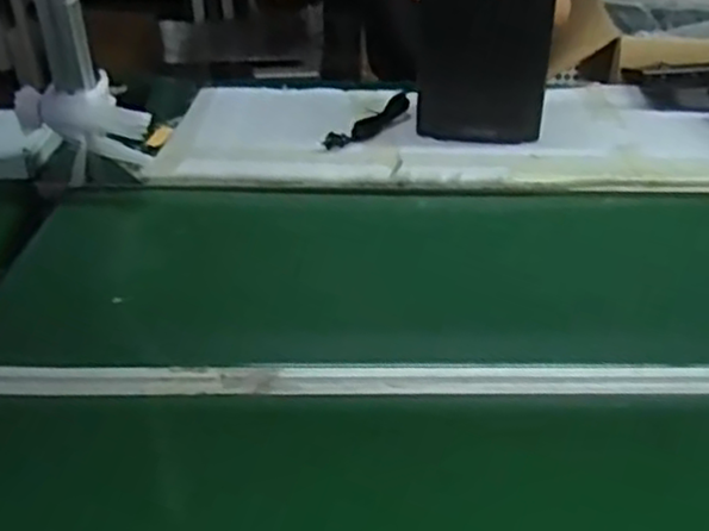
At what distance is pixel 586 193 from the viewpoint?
1134 mm

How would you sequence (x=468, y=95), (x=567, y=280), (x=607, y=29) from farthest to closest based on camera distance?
(x=607, y=29) → (x=468, y=95) → (x=567, y=280)

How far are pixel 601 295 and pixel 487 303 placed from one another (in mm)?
134

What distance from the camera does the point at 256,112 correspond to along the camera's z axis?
1378 millimetres

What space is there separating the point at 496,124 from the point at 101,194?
0.58 meters

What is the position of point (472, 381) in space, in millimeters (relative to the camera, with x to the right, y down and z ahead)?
(119, 117, 797)

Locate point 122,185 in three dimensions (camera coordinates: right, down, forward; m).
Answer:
(-0.317, -0.108, 1.161)

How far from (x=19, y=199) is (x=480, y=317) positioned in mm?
645

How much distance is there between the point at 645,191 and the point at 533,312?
320mm

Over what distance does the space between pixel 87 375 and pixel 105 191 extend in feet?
1.37

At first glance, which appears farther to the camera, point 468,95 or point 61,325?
point 468,95

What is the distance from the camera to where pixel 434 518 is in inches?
30.81

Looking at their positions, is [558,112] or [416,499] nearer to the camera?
[416,499]

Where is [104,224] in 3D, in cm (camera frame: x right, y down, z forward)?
(-34.1, -5.3, 115.6)

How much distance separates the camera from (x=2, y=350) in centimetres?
93.9

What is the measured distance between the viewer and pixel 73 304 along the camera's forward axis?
3.679 ft

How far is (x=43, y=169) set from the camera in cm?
118.5

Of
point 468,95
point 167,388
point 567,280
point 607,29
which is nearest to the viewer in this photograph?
point 167,388

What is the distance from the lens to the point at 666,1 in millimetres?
1930

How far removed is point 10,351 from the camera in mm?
952

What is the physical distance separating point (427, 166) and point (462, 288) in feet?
0.77

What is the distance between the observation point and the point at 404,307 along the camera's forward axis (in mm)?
1023

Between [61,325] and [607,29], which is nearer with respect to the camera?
[61,325]
